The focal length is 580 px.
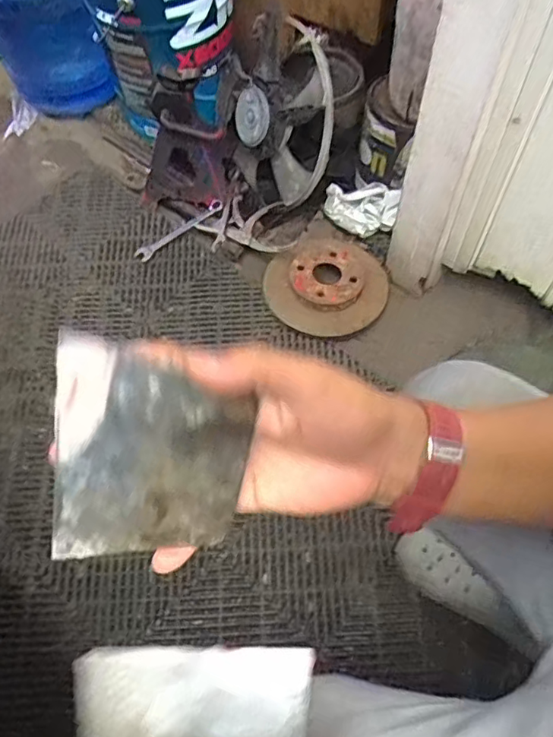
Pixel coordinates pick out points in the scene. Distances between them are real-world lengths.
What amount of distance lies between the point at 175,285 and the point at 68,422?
858mm

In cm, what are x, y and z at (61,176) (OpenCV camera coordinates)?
(-46.5, -41.5, 125.3)

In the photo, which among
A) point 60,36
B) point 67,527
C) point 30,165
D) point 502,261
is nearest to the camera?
point 67,527

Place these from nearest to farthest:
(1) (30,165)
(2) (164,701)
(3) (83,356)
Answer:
1. (3) (83,356)
2. (2) (164,701)
3. (1) (30,165)

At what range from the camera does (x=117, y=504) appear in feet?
1.045

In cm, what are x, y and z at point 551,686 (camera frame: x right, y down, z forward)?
(22.0, 25.4, 46.3)

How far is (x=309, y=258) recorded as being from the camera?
108.2cm

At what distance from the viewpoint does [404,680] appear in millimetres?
801

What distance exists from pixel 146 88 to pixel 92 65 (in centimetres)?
15.5

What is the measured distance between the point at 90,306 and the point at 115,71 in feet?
1.630

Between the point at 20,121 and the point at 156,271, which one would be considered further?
the point at 20,121

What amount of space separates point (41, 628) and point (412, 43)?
101.0cm

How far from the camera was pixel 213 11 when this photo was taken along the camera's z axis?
105.5cm

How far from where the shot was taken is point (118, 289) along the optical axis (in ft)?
3.668

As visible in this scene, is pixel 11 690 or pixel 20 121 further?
pixel 20 121

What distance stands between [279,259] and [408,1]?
47.5 centimetres

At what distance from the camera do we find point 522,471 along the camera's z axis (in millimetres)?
335

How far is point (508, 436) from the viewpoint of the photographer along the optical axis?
1.084ft

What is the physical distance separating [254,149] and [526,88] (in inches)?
22.16

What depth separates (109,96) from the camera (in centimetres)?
126.0

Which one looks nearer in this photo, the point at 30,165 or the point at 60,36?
the point at 60,36

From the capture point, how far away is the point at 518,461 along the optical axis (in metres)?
0.333

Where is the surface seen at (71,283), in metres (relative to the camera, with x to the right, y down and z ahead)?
(-0.397, -0.164, 1.124)
